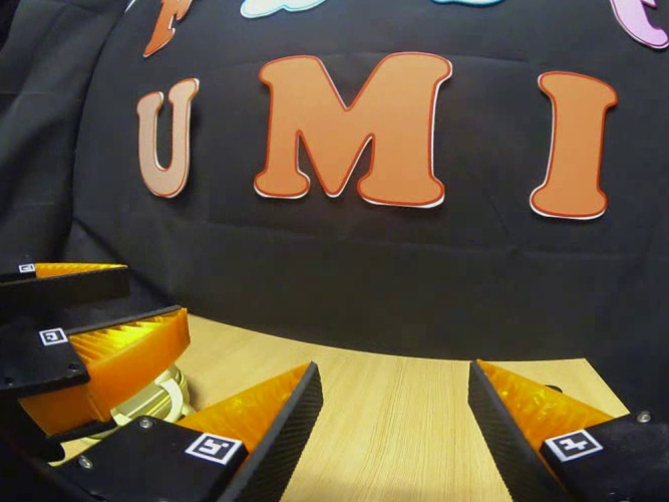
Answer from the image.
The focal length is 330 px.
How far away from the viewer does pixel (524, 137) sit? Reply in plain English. 43.8 cm or so.
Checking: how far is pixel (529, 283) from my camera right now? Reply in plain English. Its depth is about 52.2 cm.
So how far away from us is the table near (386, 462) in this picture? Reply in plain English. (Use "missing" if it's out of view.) 36.5 cm from the camera.
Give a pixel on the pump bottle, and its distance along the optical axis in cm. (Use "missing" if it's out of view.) missing
